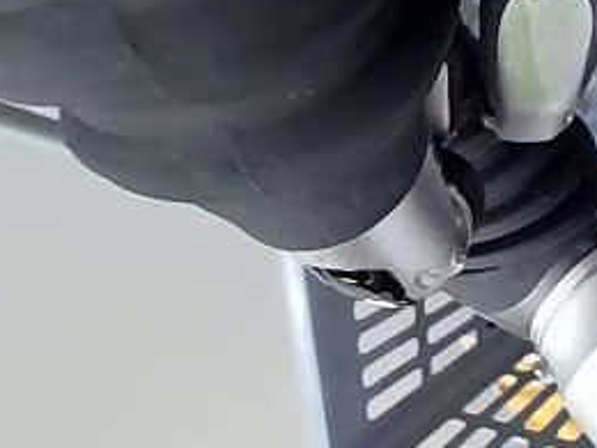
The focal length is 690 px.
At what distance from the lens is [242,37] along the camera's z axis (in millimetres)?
60

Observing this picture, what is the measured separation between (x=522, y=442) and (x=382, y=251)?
265 millimetres

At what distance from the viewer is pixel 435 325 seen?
1.202 ft

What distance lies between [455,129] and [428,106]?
3.4 cm

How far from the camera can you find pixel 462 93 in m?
0.12

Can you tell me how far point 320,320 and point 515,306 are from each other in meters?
0.15

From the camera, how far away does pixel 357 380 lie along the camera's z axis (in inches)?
13.45

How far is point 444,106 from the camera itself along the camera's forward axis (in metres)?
0.10

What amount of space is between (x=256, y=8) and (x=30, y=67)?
2.2 centimetres

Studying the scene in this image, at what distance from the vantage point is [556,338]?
0.16m

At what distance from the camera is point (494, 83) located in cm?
10.4

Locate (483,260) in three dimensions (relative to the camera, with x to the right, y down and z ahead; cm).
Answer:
(4.5, 0.9, 16.5)

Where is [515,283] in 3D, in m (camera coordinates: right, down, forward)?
(0.054, 0.015, 0.166)

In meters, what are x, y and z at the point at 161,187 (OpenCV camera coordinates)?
(-0.016, -0.004, 0.085)

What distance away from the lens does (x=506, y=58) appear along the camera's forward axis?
0.317 feet

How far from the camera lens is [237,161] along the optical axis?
3.01 inches
